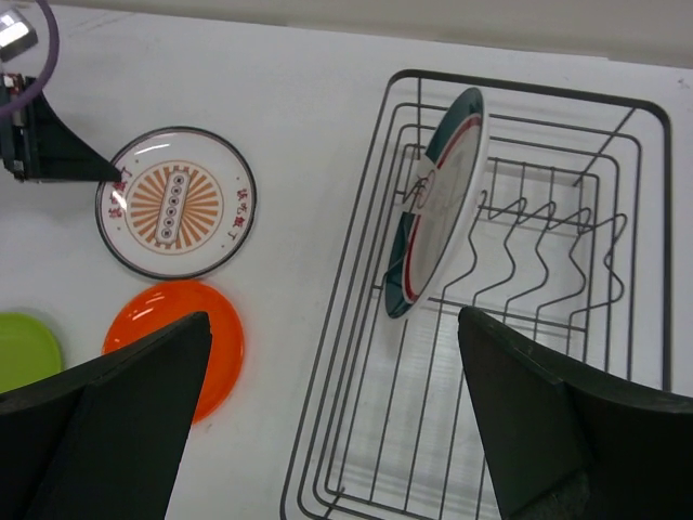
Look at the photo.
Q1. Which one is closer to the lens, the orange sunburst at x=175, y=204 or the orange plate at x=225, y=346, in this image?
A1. The orange plate.

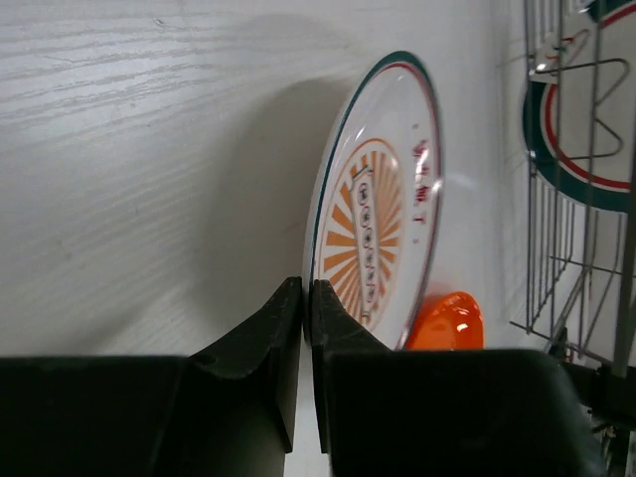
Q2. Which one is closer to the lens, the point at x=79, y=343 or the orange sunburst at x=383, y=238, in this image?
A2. The point at x=79, y=343.

